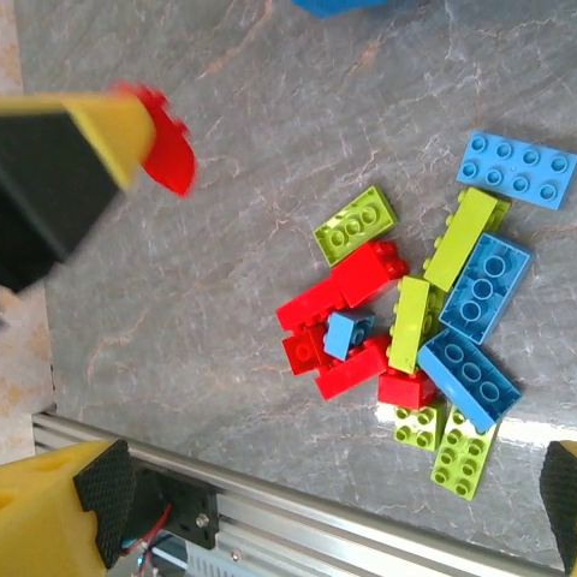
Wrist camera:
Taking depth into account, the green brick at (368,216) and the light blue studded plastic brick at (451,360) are 119 mm apart.
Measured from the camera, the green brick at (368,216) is 348 mm away.
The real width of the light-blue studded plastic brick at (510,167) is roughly 31 mm.
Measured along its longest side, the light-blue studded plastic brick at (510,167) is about 63 mm.
